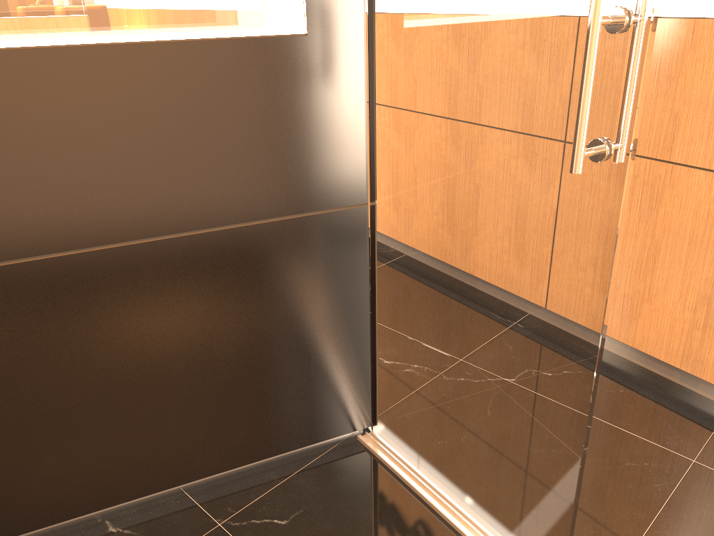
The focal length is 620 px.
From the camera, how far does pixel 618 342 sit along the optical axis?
9.32 ft

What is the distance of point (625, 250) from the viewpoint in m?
2.63

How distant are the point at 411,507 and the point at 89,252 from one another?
50.4 inches

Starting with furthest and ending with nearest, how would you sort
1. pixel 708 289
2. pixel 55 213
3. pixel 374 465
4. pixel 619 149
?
1. pixel 708 289
2. pixel 374 465
3. pixel 55 213
4. pixel 619 149

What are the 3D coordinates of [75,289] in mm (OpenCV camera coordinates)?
(-772, 58, 1696)

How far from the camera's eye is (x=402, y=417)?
2126 millimetres

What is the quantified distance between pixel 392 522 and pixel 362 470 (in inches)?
10.2

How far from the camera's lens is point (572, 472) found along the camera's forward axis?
153 cm

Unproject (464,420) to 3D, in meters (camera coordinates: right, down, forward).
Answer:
(0.32, 0.45, 1.84)

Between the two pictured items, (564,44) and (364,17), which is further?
(364,17)

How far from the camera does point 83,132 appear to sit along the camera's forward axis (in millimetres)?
1563

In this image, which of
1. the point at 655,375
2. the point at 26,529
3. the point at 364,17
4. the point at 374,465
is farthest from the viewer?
the point at 655,375

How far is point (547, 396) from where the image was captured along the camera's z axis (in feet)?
5.03

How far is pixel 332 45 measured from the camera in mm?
1746

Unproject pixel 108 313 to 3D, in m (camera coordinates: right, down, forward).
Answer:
(-0.71, 0.13, 1.76)

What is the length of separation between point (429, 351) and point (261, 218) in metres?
0.65

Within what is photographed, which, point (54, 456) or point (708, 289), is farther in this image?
point (708, 289)

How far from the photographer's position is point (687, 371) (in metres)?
2.53

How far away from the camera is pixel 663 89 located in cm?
233

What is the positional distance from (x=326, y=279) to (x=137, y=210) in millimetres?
632

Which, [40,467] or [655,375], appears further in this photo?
[655,375]

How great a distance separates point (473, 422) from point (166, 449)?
0.99m

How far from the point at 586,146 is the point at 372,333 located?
1087 mm
